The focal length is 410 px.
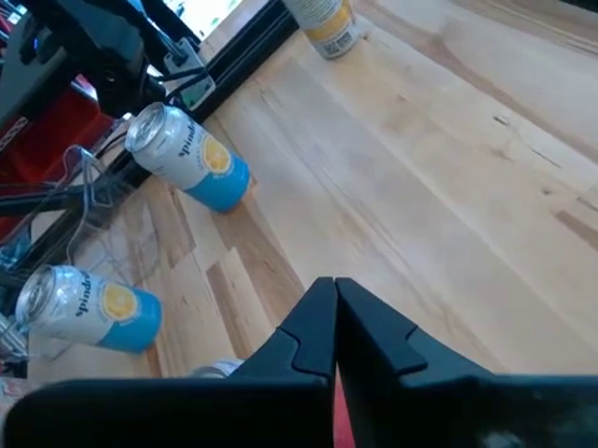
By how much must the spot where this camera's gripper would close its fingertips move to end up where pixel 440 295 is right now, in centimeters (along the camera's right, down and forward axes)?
(9.0, 3.2, 17.8)

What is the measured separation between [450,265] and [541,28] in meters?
0.216

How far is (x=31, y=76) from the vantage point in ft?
3.070

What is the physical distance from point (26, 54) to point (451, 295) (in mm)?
1144

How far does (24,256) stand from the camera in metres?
0.663

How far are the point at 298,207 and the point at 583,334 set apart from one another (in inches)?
9.79

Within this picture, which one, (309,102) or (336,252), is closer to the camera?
(336,252)

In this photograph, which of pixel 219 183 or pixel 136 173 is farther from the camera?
pixel 136 173

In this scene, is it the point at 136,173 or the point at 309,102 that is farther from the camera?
the point at 136,173

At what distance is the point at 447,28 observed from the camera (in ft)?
1.270

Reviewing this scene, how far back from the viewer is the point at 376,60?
424 millimetres

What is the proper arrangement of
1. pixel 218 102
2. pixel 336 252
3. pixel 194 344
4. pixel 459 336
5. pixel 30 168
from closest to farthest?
pixel 459 336 < pixel 336 252 < pixel 194 344 < pixel 218 102 < pixel 30 168

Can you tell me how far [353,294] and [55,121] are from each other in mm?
2526

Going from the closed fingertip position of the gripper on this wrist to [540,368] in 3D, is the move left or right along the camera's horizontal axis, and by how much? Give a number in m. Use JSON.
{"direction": "right", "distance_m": 0.132}

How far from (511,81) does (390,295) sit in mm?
200

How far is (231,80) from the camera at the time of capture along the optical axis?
545 millimetres

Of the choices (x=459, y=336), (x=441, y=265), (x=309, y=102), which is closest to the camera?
(x=459, y=336)

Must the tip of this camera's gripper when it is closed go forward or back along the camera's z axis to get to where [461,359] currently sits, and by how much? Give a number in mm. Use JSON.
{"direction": "back", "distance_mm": 46}

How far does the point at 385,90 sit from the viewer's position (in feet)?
1.309

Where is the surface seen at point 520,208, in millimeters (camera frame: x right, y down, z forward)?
(155, -11, 281)

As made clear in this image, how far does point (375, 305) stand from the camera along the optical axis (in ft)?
0.282

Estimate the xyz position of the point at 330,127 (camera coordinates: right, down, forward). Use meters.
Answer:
(0.033, -0.100, 0.419)

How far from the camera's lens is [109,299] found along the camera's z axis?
0.384 meters

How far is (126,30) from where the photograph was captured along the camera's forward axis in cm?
47.4

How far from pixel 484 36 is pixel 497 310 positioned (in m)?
0.248

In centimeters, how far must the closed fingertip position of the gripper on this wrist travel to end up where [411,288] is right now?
20.8

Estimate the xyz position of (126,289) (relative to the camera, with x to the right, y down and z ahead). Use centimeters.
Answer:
(-17.5, 6.6, 41.0)
